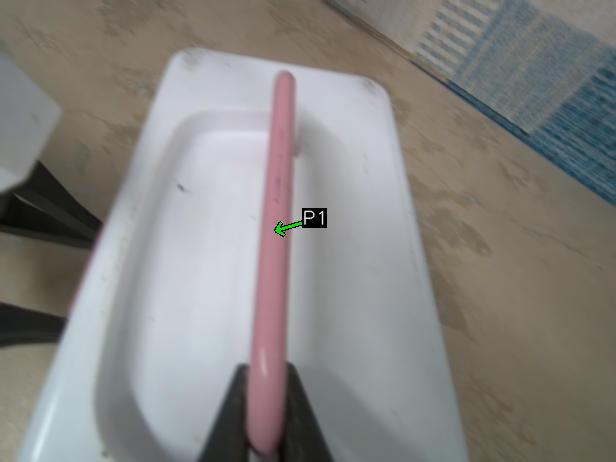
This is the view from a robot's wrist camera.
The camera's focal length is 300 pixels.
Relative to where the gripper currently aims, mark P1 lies 4 mm to the right and 46 mm up.
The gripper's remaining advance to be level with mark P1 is 12 mm.
